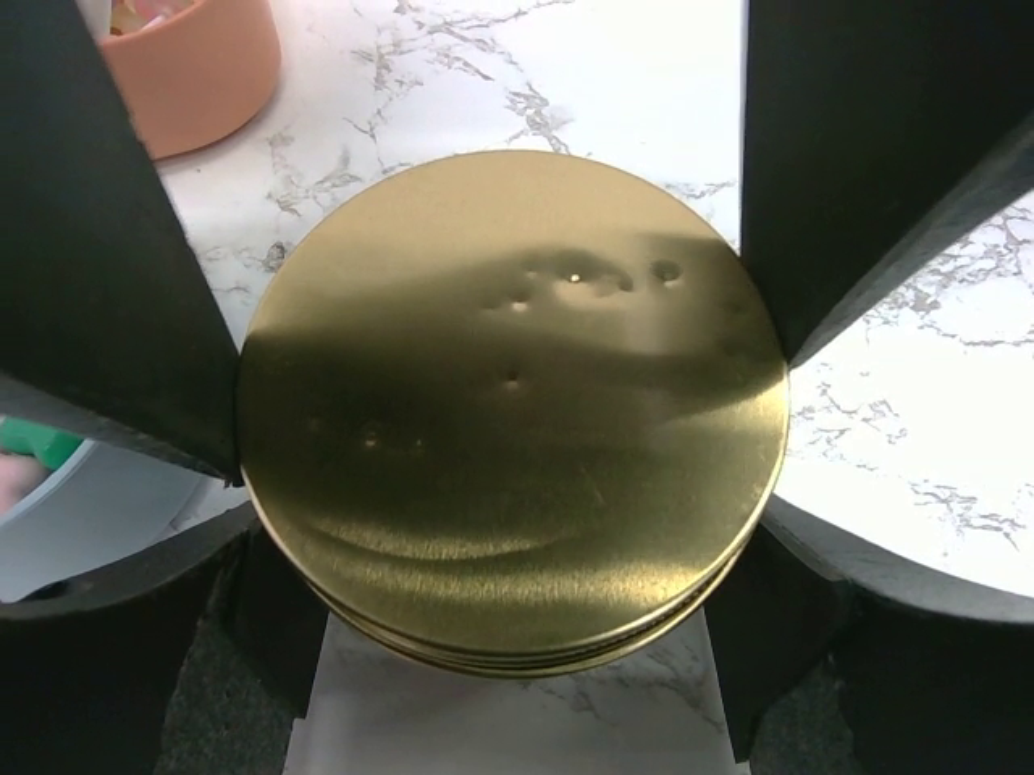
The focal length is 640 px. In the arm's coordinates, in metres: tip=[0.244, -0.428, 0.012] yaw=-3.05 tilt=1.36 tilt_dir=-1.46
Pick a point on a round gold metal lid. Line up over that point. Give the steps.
Round gold metal lid: pixel (511, 391)
Going straight down, the gripper lands at: (519, 468)
Offset right in the picture ≈ 0.004 m
Offset up in the picture ≈ -0.011 m, ignoring height (the point only appears above the landing spot because of the viewpoint)
Picture right, in the arm's axes = (cos(yaw), sin(yaw)) = (cos(-3.05), sin(-3.05)) = (-0.996, -0.091)
Picture up, in the arm's axes = (-sin(yaw), cos(yaw)) = (0.091, -0.996)
Move = offset right * picture right + offset up * picture up = 0.004 * (-0.996, -0.091) + (-0.011) * (0.091, -0.996) = (-0.005, 0.011) m
New position = tip + move = (0.244, -0.428) + (-0.005, 0.011) = (0.239, -0.417) m
Distance to move = sqrt((-0.005)^2 + 0.011^2) = 0.012 m
Already lined up (within 0.02 m)? 0.012 < 0.02, so yes
